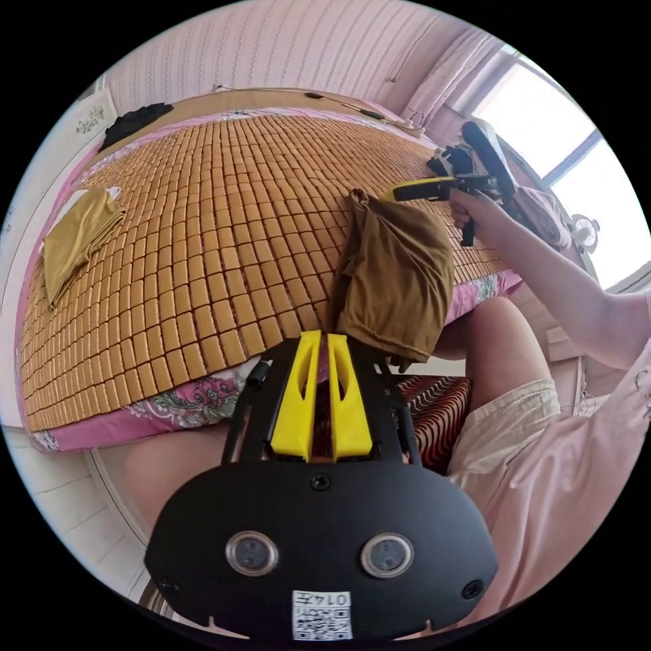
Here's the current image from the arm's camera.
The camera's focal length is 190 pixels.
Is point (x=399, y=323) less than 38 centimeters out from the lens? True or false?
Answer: True.
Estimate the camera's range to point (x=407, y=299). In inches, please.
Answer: Roughly 11.1 inches.
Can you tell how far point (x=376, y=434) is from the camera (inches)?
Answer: Roughly 2.5 inches.
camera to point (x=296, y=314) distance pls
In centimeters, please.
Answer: Roughly 23.3 centimeters.
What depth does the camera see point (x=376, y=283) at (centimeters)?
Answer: Roughly 27.3 centimeters.
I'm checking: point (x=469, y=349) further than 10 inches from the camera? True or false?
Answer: True.
